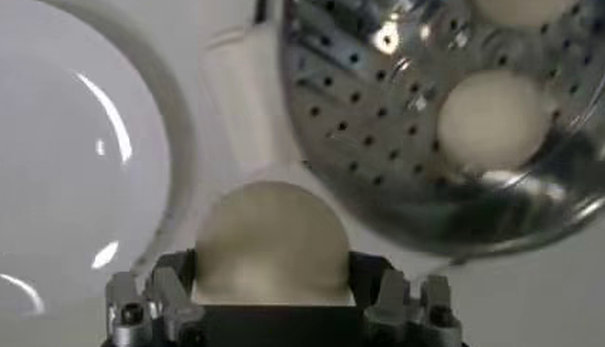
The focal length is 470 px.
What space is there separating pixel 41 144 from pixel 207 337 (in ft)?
1.202

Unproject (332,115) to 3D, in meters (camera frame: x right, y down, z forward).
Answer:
(0.021, -0.042, 0.340)

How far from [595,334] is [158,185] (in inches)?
24.48

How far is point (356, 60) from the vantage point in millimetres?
333

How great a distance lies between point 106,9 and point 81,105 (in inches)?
3.70

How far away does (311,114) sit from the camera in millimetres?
335

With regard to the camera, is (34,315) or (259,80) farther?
(34,315)

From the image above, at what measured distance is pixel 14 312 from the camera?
470 millimetres

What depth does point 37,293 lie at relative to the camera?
0.467m

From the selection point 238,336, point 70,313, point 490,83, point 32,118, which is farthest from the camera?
point 70,313

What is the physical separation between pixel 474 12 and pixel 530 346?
0.513 meters

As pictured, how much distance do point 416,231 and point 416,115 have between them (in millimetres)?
86

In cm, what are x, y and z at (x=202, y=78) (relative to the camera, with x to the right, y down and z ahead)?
(-9.9, -9.4, 45.0)

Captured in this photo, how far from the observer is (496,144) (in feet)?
1.094

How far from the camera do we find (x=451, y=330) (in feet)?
0.509

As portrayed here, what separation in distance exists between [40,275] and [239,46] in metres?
0.362

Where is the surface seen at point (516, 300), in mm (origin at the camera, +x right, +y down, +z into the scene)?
(270, 162, 636)

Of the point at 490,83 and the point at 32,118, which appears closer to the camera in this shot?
the point at 490,83

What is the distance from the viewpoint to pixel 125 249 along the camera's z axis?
1.533 ft

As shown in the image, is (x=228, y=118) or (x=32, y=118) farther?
(x=32, y=118)

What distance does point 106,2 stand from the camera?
40.6 centimetres

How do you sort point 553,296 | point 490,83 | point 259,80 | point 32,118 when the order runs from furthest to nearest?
point 553,296
point 32,118
point 490,83
point 259,80

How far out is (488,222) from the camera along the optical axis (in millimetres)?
351
